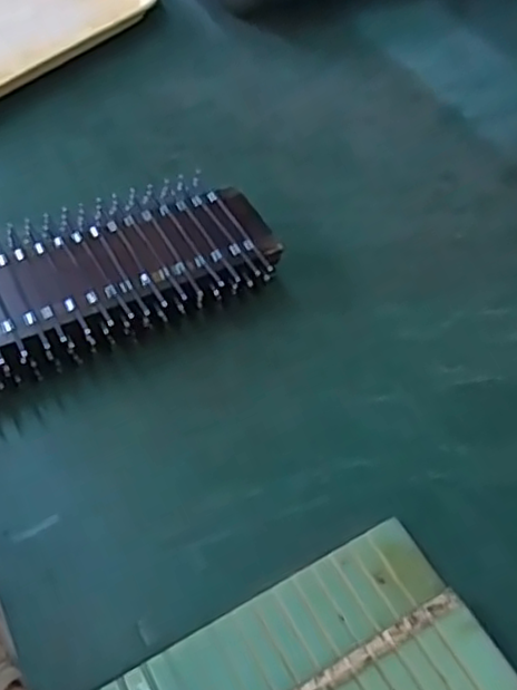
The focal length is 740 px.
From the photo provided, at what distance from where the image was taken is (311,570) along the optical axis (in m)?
0.393

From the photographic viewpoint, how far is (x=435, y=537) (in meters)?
0.416

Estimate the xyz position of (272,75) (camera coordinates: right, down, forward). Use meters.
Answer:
(0.012, -0.237, 0.645)

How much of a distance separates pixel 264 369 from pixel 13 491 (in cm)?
16.4

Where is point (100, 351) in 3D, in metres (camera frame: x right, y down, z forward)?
(-0.096, 0.004, 0.445)

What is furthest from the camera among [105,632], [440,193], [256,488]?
[440,193]

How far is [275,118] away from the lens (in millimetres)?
607

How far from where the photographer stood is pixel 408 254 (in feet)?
1.759

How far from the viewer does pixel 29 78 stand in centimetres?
58.3

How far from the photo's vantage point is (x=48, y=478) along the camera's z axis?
408 millimetres

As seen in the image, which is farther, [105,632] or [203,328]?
[203,328]

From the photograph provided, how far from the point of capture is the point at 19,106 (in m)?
0.578

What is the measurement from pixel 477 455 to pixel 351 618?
5.18 inches

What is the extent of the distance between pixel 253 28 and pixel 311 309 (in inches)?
12.71

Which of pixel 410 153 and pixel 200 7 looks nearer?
pixel 410 153

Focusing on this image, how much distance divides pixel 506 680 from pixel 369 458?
0.128 m

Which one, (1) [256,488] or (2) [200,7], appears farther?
(2) [200,7]

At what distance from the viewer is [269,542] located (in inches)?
15.82

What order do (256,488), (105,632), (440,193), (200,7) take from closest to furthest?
(105,632) → (256,488) → (440,193) → (200,7)

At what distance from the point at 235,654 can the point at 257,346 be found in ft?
0.605

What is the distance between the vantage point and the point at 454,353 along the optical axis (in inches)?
19.37

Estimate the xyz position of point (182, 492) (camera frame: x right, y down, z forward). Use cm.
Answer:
(-4.3, 8.1, 41.5)

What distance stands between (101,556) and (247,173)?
0.308 m
